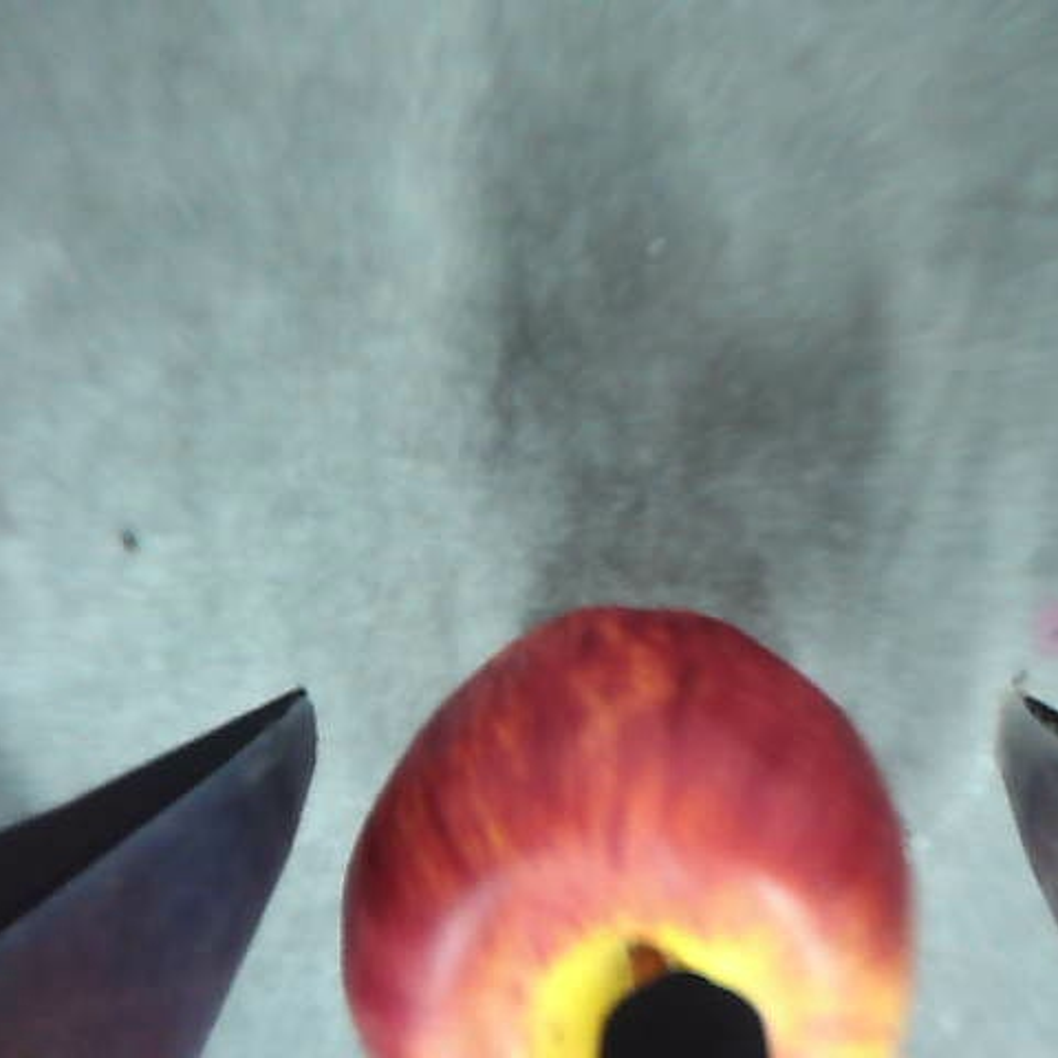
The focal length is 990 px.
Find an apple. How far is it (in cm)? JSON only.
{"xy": [627, 847], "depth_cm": 10.4}
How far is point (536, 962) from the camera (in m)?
0.11
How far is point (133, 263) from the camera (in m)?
0.17
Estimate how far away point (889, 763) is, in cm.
16.9
